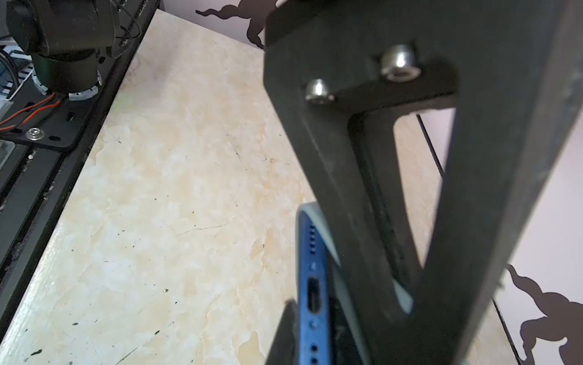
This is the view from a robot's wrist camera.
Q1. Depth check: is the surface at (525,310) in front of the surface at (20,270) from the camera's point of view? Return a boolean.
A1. False

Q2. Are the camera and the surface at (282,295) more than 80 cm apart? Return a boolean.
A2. False

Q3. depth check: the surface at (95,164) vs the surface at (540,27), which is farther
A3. The surface at (95,164).

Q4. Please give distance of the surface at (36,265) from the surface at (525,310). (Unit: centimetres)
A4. Approx. 75.0 cm.

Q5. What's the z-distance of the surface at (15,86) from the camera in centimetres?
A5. Approx. 36.7 cm.

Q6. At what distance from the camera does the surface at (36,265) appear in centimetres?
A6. Approx. 30.3 cm.

